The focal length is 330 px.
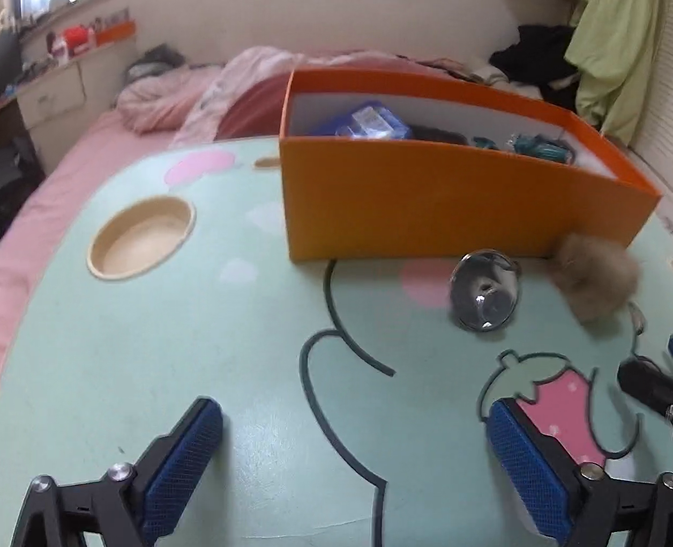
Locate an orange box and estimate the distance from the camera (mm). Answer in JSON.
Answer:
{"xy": [436, 201], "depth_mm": 140}

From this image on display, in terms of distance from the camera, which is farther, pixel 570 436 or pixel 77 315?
pixel 77 315

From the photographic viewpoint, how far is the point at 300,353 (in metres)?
0.131

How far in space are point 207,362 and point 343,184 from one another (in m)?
0.092

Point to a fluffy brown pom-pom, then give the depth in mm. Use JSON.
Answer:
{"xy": [595, 279], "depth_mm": 130}

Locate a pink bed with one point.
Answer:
[24, 244]

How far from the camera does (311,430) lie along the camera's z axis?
110 millimetres

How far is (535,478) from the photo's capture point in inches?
2.57

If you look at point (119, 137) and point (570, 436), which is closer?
point (570, 436)

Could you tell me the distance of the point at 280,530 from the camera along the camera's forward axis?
0.084 meters

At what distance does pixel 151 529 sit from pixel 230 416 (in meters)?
0.061

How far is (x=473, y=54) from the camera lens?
1095 mm

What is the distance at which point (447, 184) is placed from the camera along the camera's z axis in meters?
0.133

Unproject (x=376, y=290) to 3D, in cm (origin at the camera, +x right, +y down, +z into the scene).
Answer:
(1.9, 0.8, 15.5)

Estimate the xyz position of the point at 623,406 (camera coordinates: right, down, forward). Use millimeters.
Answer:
(144, 62, 109)

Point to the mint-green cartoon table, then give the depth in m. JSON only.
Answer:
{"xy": [249, 352], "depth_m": 0.131}

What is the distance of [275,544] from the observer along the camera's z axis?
8.1 centimetres

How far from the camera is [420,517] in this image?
0.087m

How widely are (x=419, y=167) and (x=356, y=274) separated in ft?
0.200

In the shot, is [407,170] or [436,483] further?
[407,170]

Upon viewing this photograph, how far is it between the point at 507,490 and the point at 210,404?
114 mm
